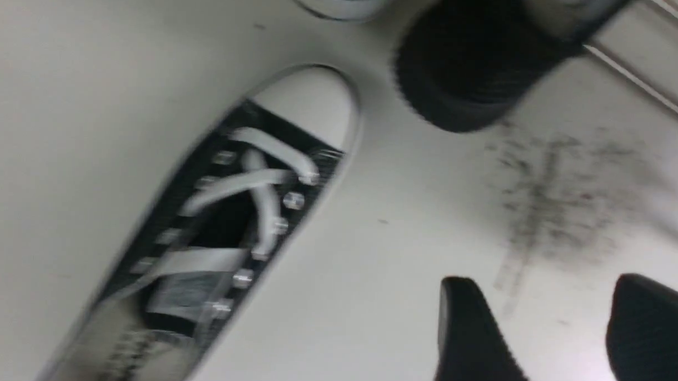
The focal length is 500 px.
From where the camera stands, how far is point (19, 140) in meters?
0.315

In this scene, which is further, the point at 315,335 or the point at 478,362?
the point at 315,335

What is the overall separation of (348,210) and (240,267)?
3.72 inches

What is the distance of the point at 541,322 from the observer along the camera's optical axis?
1.203 ft

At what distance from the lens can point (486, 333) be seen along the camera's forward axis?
9.0cm

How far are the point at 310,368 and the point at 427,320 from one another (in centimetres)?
8.6

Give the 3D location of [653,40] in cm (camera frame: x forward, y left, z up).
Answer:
(41.8, -25.8, 12.4)

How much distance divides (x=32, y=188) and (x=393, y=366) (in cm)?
25.7

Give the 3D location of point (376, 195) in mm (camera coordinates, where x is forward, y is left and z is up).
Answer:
(354, -26, -4)

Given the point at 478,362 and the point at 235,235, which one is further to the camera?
the point at 235,235

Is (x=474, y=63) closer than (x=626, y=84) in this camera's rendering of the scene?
Yes

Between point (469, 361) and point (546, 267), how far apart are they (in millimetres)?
324

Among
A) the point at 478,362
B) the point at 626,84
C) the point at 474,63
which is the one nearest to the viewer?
the point at 478,362

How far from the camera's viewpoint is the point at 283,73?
35.3 centimetres

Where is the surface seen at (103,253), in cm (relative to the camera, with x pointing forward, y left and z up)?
(31.1, 14.6, -3.9)

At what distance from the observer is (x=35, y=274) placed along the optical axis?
0.988ft

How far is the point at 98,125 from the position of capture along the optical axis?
1.069 ft

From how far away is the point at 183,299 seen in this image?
0.274m

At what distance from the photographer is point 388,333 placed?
341 mm

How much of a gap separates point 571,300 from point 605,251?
0.047 meters

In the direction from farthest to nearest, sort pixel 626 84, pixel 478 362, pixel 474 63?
1. pixel 626 84
2. pixel 474 63
3. pixel 478 362

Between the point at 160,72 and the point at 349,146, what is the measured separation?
13.7cm

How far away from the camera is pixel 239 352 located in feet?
1.043
